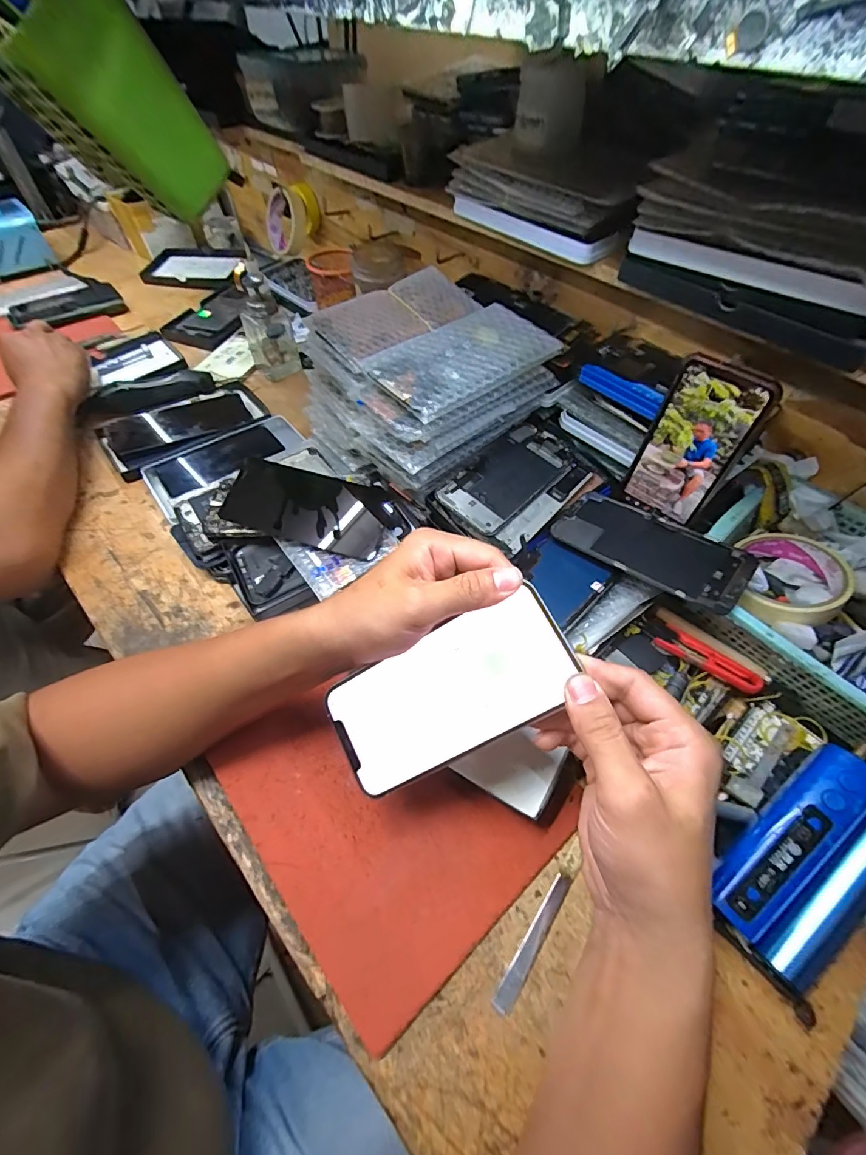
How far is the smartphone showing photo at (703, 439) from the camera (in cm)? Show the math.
Endpoints: (741, 368), (656, 513)
Actual span ≈ 14.7 cm
Apparent span = √((741 - 656)² + (513 - 368)²) = 168 px
Focal length ≈ 450 px
Distance = focal length · actual span / apparent span = 450 · 14.7 / 168 = 39.4 cm
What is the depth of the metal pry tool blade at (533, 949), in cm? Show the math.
Endpoints: (565, 872), (498, 1012)
Actual span ≈ 10.0 cm
Apparent span = √((565 - 498)² + (1012 - 872)²) = 155 px
Distance = focal length · actual span / apparent span = 450 · 10.0 / 155 = 29.0 cm
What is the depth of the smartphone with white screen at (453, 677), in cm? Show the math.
Endpoints: (342, 748), (564, 636)
Actual span ≈ 15.5 cm
Apparent span = √((564 - 342)² + (748 - 636)²) = 249 px
Distance = focal length · actual span / apparent span = 450 · 15.5 / 249 = 28.0 cm
